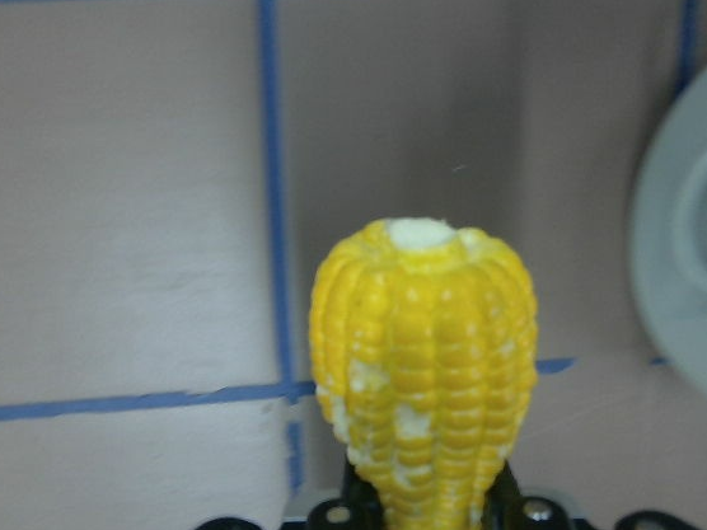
What's the distance to point column 466, row 164 from the camera position? Answer in mm. Leave out the unit. Answer: 351
distance camera point column 404, row 129
Answer in mm. Leave out the unit. Answer: 345
Point column 505, row 84 is how far from the camera? Answer in mm. Leave out the unit. Answer: 339
Estimate how far from the lens point column 193, row 0 is. Answer in mm. Leave out the unit. Answer: 322
